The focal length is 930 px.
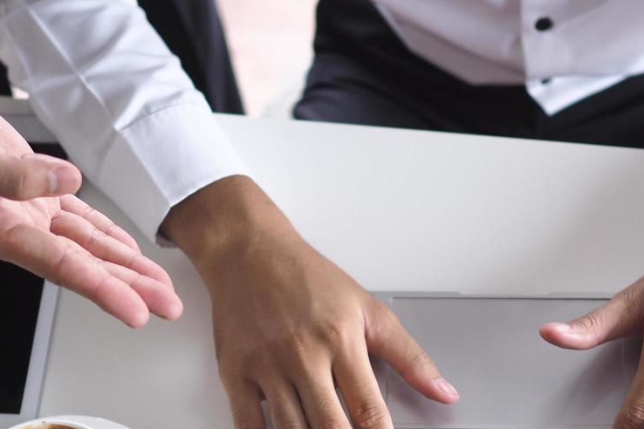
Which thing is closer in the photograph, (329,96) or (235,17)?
(329,96)

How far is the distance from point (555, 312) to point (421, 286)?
4.7 inches

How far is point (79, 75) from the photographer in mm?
902

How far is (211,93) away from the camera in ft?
4.30

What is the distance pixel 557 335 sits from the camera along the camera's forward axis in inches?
27.9

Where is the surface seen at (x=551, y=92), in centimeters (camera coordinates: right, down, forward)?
(28, -15, 115)

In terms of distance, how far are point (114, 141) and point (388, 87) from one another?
1.59 feet

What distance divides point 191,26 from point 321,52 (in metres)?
0.18

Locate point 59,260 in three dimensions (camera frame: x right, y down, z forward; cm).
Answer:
(-20, 4, 71)

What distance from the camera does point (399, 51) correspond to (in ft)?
4.10

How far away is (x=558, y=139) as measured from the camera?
1181 millimetres

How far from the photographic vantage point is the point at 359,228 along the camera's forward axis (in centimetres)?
86

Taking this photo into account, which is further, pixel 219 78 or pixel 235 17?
pixel 235 17

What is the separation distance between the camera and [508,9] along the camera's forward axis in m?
1.10

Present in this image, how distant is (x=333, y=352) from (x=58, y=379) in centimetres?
24

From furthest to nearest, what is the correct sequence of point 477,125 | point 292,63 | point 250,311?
point 292,63
point 477,125
point 250,311

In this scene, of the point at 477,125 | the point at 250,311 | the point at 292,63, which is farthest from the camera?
the point at 292,63

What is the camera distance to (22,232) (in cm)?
73

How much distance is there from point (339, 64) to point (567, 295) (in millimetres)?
577

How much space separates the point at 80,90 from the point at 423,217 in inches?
13.6

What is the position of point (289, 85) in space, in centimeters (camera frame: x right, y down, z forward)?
(-6, -22, 161)

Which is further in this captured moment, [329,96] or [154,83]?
[329,96]

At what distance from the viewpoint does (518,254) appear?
836mm
